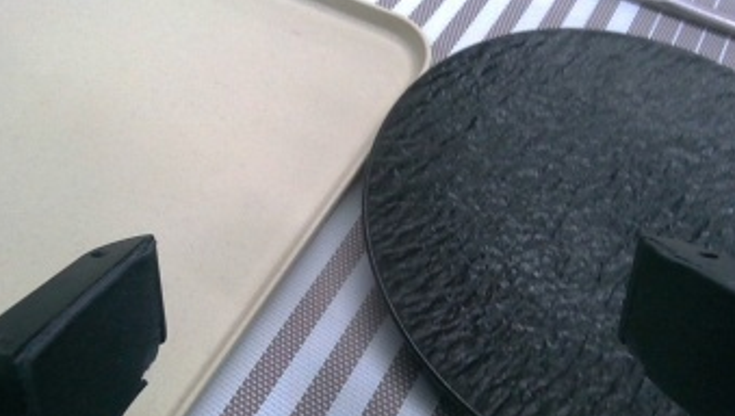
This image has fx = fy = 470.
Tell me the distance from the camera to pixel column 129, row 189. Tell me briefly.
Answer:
Close to 22.0 cm.
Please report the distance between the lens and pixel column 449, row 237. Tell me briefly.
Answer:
Roughly 19.6 cm from the viewpoint.
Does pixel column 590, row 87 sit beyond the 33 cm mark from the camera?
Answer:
no
